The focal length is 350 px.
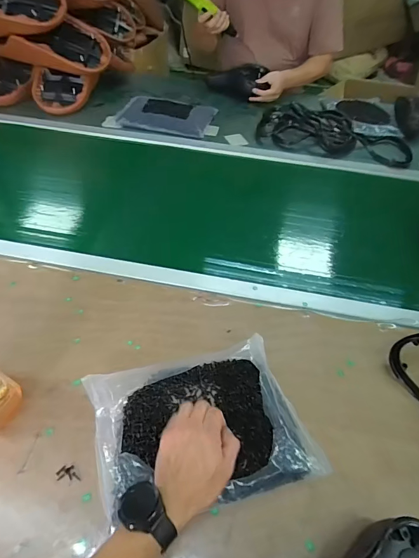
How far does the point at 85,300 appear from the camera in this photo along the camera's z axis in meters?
0.672

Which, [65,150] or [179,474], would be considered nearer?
[179,474]

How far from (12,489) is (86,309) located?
11.68 inches

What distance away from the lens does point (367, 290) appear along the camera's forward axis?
709 millimetres

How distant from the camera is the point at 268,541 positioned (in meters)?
0.437

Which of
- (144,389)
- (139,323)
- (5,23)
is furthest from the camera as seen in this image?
(5,23)

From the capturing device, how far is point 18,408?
0.523m

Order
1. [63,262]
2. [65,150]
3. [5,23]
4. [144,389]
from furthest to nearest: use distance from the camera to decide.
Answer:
[65,150] > [5,23] > [63,262] > [144,389]

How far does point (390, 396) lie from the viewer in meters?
0.571

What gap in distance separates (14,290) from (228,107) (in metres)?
1.058

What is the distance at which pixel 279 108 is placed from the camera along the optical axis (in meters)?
1.207

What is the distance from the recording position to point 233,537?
1.424ft

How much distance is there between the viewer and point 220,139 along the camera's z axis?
1095 mm

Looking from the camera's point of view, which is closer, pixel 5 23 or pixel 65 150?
pixel 5 23

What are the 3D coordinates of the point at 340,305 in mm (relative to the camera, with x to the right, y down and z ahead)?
(248, 50, 671)

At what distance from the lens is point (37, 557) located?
0.418 meters

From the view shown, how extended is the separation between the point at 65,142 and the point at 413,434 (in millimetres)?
1478

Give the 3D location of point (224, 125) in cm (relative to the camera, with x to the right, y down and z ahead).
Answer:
(4.8, -49.6, 114.7)

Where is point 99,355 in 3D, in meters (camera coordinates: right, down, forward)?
(-0.185, 0.129, 0.599)

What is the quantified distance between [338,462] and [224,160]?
36.81 inches

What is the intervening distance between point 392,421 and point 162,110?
41.57 inches

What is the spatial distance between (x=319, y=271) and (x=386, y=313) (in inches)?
5.98

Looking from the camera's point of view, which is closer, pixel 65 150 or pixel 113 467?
pixel 113 467
